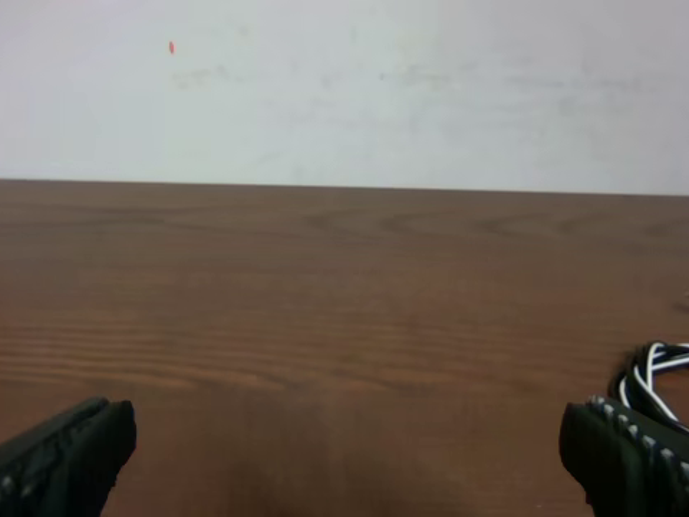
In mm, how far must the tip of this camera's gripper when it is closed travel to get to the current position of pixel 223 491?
198

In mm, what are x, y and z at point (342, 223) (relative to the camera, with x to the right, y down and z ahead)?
(-2, -40, 528)

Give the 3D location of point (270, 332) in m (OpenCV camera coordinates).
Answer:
(-0.058, 0.058, 0.369)

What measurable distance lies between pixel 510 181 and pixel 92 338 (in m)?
0.510

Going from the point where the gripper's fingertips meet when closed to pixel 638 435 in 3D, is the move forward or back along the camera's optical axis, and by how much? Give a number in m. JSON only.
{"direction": "back", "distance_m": 0.019}

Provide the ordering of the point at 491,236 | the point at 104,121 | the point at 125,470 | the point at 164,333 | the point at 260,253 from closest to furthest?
the point at 125,470 → the point at 164,333 → the point at 260,253 → the point at 491,236 → the point at 104,121

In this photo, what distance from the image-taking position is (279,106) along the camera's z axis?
56.4 centimetres

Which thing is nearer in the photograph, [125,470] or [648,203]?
[125,470]

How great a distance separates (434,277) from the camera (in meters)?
0.438

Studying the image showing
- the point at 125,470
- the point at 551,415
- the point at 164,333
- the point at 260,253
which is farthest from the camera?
the point at 260,253

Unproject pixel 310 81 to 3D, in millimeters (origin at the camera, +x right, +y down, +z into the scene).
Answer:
(-40, -208, 548)

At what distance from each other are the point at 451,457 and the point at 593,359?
151 mm

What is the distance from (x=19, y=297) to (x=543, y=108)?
586mm

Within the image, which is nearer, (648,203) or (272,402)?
(272,402)

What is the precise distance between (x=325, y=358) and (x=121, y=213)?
332 mm

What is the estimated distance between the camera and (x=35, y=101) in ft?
1.843

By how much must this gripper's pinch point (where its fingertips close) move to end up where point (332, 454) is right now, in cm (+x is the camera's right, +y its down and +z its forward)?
(-0.8, 8.3, 18.2)

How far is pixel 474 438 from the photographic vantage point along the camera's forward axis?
28.8 centimetres

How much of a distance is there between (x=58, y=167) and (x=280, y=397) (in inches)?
19.11

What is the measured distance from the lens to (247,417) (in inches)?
11.78

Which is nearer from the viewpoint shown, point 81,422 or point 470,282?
point 81,422

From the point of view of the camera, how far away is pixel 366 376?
1.084ft

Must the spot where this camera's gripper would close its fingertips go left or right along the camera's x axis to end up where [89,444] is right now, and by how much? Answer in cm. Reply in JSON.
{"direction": "left", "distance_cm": 4.7}

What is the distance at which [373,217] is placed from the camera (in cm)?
54.4

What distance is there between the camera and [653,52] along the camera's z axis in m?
0.529

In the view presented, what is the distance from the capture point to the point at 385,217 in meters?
0.544

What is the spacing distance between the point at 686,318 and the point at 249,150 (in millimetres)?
498
